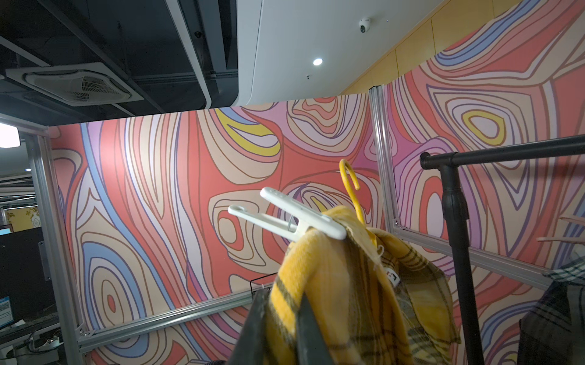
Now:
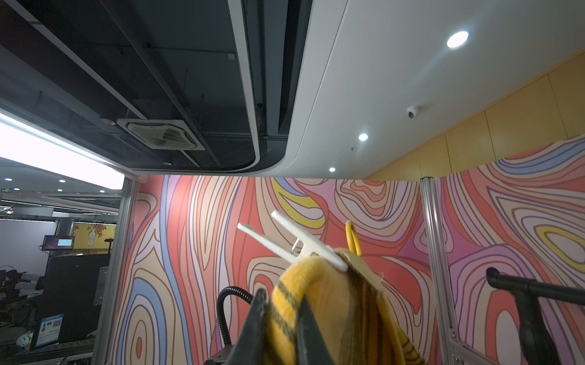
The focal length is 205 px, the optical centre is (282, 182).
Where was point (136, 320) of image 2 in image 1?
[100, 280]
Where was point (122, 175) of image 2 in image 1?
[16, 129]
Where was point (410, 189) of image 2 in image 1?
[360, 101]
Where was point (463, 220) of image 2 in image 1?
[406, 123]
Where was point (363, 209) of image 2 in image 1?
[316, 129]
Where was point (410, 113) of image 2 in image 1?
[362, 27]
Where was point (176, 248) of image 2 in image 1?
[122, 203]
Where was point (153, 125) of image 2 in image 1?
[62, 74]
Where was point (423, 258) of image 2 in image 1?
[373, 166]
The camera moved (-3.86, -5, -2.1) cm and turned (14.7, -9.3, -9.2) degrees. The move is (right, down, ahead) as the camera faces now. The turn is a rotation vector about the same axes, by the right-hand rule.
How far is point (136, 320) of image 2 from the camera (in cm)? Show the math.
Match in image 1: (100, 280)
Lens distortion: small, but non-square pixels can throw off triangulation
Depth by eye ≈ 60.5 cm
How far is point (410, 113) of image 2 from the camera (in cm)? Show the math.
Match in image 1: (362, 27)
Lens distortion: small, but non-square pixels can throw off triangulation
Depth by eye ≈ 224.5 cm
